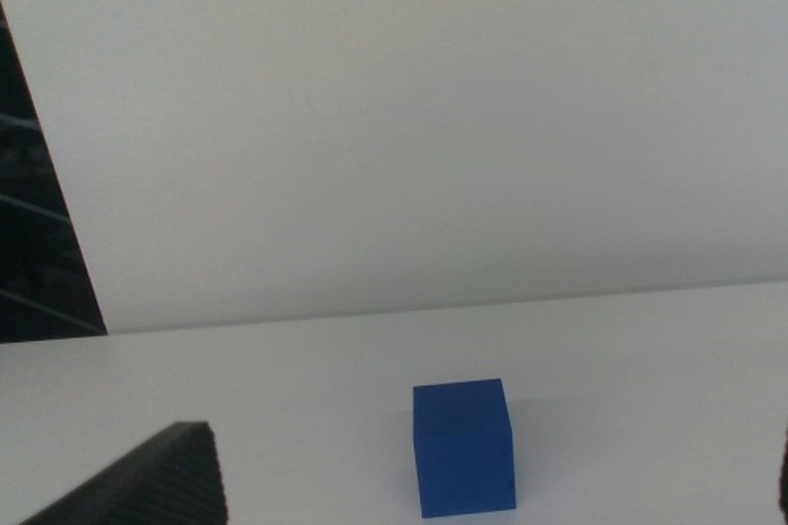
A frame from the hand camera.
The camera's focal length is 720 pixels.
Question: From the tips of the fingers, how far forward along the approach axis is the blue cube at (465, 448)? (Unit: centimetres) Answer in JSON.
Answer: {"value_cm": 20.2}

